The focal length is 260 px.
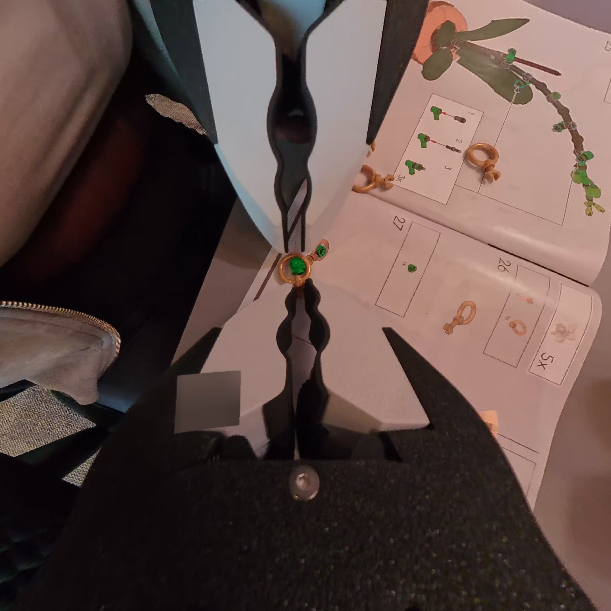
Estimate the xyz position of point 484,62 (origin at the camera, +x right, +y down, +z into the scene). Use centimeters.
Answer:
(12.7, -17.3, 18.2)

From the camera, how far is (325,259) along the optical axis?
151 millimetres

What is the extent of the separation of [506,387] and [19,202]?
268 mm

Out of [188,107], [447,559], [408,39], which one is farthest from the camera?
[188,107]

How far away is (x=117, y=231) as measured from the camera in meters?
0.20

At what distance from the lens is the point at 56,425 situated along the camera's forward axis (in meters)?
0.80

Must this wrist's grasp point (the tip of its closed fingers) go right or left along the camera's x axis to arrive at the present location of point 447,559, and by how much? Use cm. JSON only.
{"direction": "right", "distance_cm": 2.4}

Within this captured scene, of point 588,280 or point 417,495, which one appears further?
point 588,280

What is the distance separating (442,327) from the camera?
0.14 metres

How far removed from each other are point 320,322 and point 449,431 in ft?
0.17

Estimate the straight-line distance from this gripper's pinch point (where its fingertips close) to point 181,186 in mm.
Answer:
186

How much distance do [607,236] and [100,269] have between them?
350 millimetres

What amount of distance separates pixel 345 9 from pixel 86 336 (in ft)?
0.83

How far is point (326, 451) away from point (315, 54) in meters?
0.17

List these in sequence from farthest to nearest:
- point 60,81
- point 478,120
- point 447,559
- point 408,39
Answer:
point 478,120 → point 60,81 → point 408,39 → point 447,559

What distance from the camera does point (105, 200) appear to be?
18.6cm

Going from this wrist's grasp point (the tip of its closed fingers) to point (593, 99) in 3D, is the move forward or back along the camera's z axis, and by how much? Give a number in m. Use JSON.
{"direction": "forward", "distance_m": 0.032}

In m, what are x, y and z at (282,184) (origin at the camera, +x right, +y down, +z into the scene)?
(-0.015, -0.076, 0.161)

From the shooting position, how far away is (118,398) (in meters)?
0.27

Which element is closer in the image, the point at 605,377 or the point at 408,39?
the point at 408,39

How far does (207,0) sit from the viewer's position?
0.08 metres

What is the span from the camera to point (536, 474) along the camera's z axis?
0.418 ft

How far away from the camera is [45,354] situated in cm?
19.4

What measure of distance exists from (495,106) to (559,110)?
43 mm

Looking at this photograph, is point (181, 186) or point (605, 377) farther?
point (181, 186)

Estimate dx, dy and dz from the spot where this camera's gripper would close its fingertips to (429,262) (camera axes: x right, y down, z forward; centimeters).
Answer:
(7.4, -1.5, 0.6)

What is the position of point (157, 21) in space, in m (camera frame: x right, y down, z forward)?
(-0.050, -0.096, 0.086)
